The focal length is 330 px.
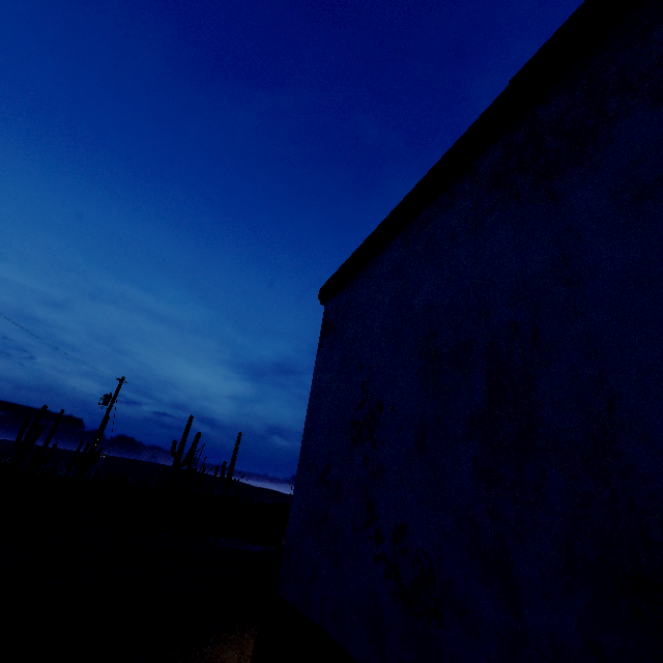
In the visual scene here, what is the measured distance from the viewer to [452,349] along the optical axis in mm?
2029

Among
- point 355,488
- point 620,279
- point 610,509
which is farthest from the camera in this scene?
point 355,488

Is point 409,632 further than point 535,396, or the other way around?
point 409,632

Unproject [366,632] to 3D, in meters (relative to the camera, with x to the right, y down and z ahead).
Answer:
(0.20, 1.74, 1.91)

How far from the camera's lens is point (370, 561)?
81.6 inches

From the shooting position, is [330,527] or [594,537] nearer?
[594,537]

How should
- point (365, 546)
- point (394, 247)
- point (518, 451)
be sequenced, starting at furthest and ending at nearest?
point (394, 247) > point (365, 546) > point (518, 451)

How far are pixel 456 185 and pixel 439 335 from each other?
125 cm

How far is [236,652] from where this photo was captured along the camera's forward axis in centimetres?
384

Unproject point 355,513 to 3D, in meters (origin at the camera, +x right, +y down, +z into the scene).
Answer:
(0.17, 1.30, 2.37)

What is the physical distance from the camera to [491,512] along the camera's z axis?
147 cm

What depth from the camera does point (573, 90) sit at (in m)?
1.83

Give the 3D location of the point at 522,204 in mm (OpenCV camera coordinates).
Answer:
(1095, -727, 1898)

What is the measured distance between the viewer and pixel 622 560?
3.42 feet

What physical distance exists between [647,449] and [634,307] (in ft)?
1.67

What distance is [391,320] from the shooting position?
280 cm

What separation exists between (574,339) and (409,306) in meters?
1.31

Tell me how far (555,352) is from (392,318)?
144cm

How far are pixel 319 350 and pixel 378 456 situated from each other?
1.95 metres

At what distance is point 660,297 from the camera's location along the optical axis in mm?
1175

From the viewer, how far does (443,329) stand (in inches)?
85.0

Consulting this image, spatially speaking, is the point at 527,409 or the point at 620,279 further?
the point at 527,409

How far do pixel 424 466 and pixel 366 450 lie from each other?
0.66 meters
